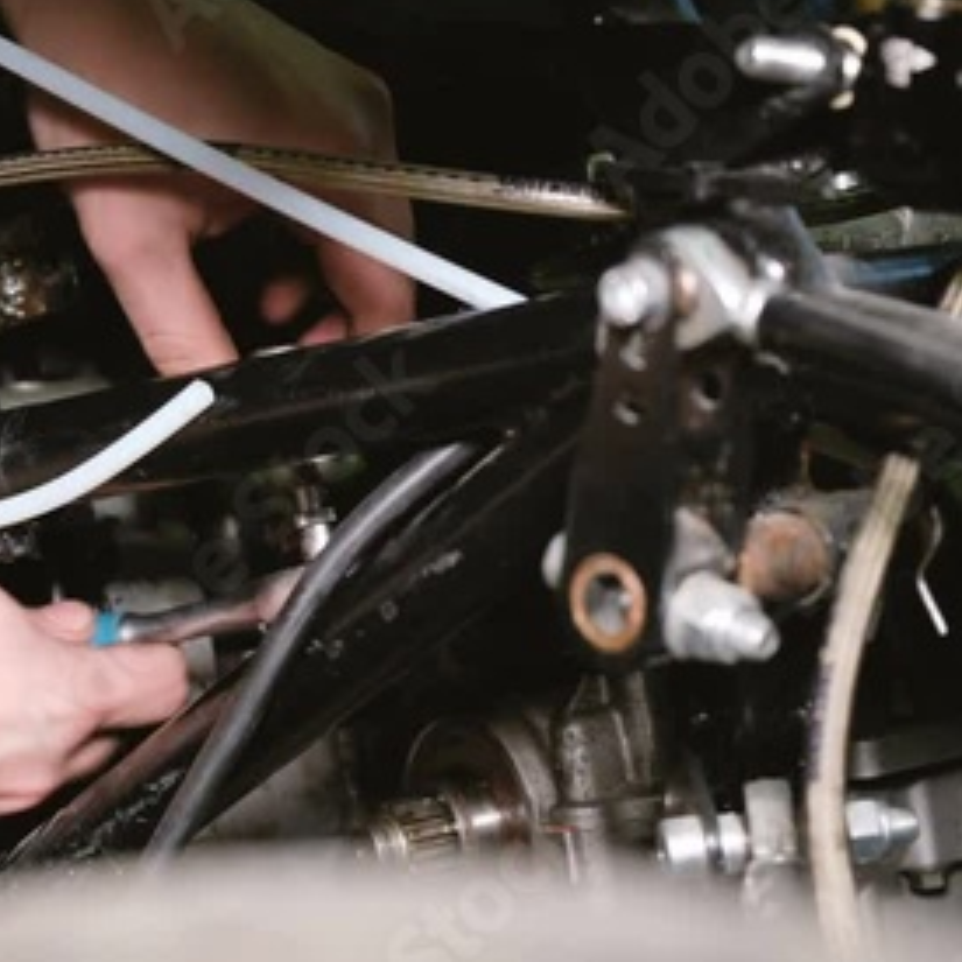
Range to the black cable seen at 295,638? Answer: ~66.3 centimeters
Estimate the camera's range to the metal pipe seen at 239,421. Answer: ~68.9 centimeters
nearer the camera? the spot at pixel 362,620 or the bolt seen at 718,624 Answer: the bolt seen at 718,624
